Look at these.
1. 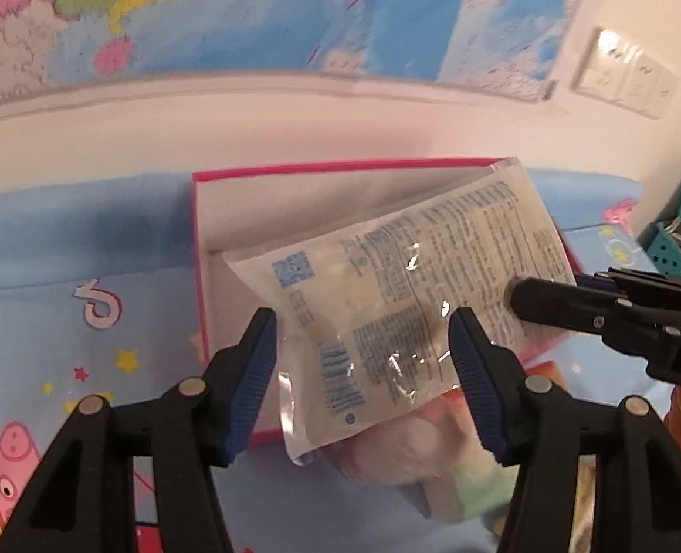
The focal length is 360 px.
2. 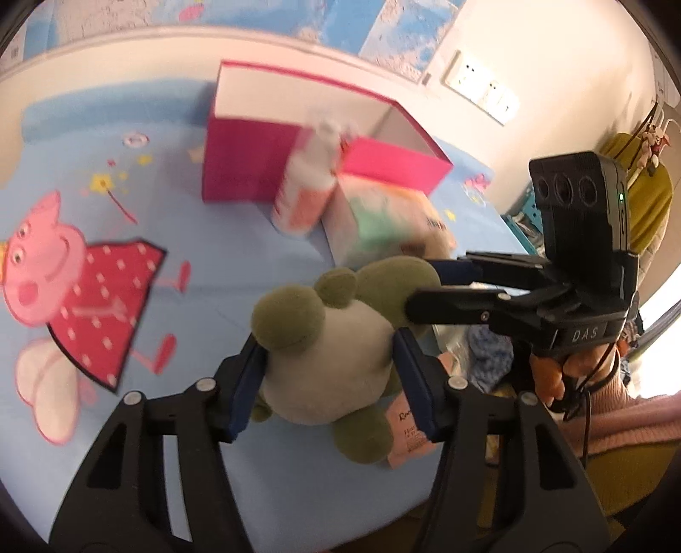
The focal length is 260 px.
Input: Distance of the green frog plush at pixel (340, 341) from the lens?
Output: 119 millimeters.
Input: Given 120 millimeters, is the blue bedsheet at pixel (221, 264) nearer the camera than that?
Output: No.
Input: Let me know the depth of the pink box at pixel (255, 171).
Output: 222 millimeters.
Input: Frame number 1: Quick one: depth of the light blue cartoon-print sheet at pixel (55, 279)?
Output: 271 millimeters.
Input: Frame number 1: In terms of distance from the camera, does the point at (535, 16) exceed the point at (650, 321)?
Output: Yes.
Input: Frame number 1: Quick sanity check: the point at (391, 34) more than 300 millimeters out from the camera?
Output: No.
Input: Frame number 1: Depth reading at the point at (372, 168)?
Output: 272 millimeters.
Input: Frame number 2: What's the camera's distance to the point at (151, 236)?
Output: 191 millimeters.
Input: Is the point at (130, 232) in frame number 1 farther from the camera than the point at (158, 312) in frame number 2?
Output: Yes.
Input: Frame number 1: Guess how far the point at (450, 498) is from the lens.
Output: 193 millimeters.
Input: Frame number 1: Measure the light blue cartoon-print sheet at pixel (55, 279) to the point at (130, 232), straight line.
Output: 98 millimeters.
